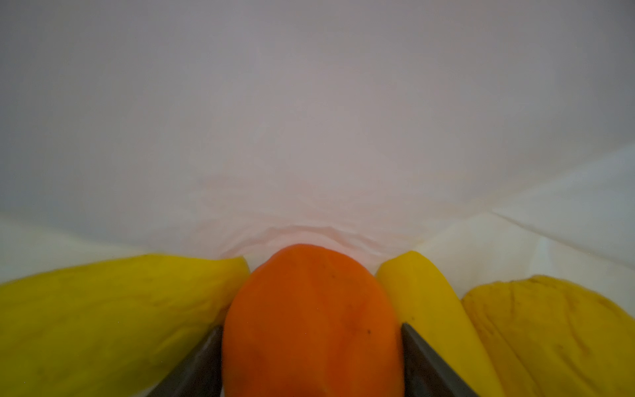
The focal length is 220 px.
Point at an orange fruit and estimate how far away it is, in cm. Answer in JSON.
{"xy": [312, 336], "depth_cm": 7.3}
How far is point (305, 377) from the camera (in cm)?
6.5
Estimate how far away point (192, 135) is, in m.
0.177
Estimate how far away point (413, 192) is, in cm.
20.5
